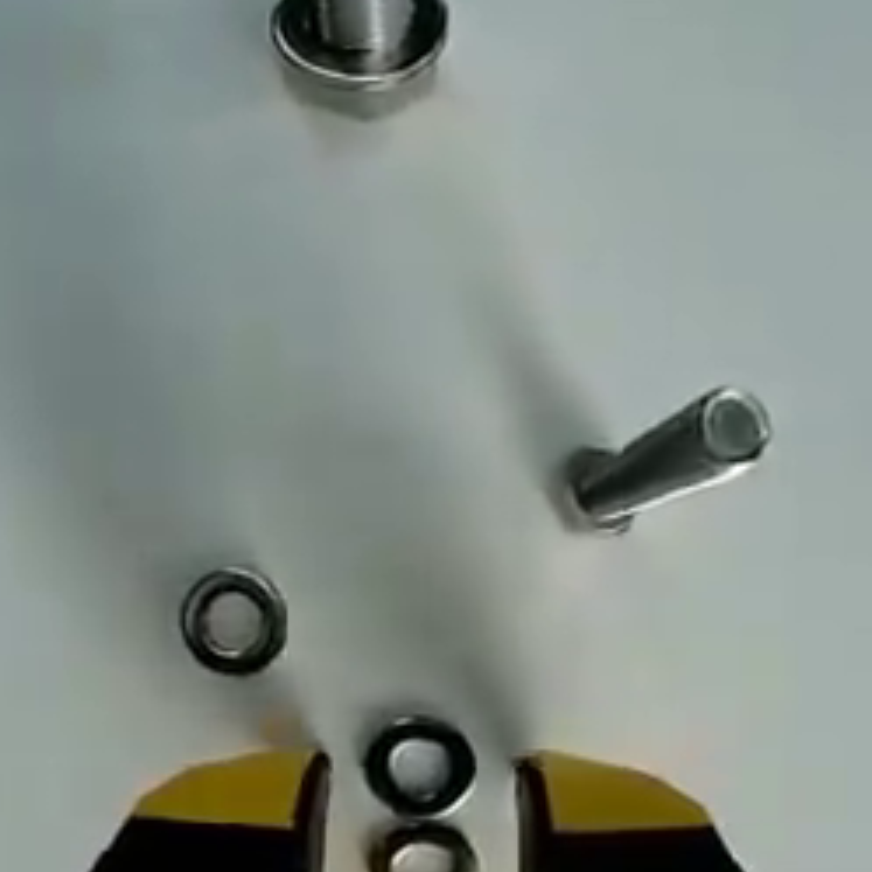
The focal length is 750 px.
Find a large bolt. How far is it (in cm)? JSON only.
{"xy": [362, 19], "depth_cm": 12.6}
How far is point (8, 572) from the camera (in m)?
0.135
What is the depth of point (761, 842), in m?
0.121
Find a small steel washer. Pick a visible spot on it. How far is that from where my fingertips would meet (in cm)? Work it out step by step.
Where the fingertips would meet: pixel (401, 780), depth ≈ 12.5 cm
Small steel washer: pixel (239, 660), depth ≈ 13.1 cm
Forward = object depth - fingertip depth = 13.1 - 12.5 = 0.6 cm
Right of the fingertips ≈ -3.0 cm
Down from the fingertips ≈ -2.2 cm
Straight-line distance = √(forward² + right² + down²) = √(0.6² + (-3.0)² + (-2.2)²) = 3.8 cm
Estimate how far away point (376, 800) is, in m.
0.126
